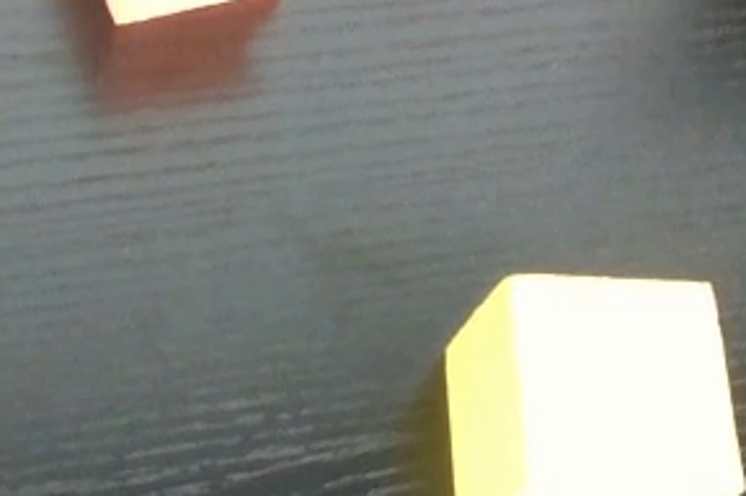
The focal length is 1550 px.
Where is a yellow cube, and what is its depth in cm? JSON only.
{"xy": [584, 383], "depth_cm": 25.5}
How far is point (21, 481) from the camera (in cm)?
27.1
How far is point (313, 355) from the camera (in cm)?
29.0
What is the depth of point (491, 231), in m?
0.307
